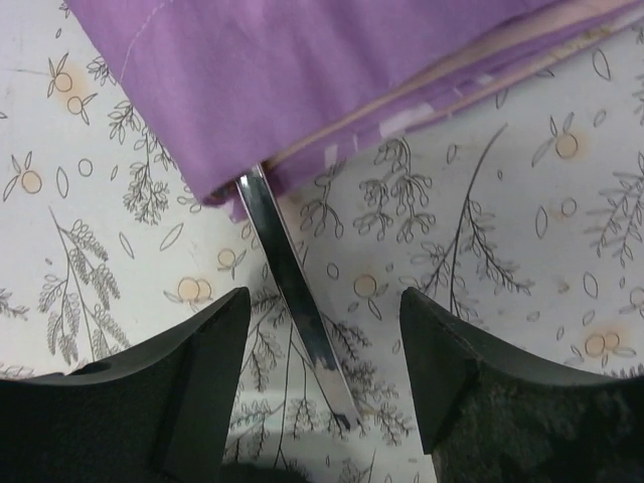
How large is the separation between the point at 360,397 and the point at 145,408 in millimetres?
110

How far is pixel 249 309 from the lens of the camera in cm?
14.7

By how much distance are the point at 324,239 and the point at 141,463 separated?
97 mm

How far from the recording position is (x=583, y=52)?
136mm

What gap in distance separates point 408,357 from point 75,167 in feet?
0.465

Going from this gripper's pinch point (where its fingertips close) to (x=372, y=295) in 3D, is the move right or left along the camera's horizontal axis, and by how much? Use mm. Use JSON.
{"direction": "right", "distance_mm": 19}

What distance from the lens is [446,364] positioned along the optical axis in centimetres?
9.1

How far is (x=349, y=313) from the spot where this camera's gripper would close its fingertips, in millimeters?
14

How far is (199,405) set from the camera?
93 mm

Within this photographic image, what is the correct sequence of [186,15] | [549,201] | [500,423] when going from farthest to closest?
[549,201] → [186,15] → [500,423]

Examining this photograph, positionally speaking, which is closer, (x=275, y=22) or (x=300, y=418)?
(x=275, y=22)

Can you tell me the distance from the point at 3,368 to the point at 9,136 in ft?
0.314

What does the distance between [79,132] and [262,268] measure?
0.086 metres

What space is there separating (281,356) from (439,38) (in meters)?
0.125

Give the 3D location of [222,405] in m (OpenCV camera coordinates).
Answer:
(-0.030, 0.046, 0.113)

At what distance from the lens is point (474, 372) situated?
74 mm

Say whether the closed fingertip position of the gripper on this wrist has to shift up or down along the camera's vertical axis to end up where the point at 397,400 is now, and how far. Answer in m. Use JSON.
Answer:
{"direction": "down", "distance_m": 0.044}

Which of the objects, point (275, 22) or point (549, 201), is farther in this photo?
point (549, 201)

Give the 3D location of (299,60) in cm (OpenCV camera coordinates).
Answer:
(-0.7, -5.3, 11.2)

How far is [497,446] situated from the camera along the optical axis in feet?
0.215

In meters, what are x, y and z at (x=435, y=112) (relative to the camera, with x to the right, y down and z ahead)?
(0.037, -0.045, 0.131)

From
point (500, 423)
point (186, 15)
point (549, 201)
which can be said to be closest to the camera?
point (500, 423)

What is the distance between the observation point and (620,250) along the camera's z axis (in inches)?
5.77

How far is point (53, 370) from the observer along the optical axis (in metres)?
0.163

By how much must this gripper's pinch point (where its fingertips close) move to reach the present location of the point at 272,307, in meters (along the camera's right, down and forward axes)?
(-0.020, 0.006, 0.006)

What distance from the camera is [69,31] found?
14.1 cm

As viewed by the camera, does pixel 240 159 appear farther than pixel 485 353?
Yes
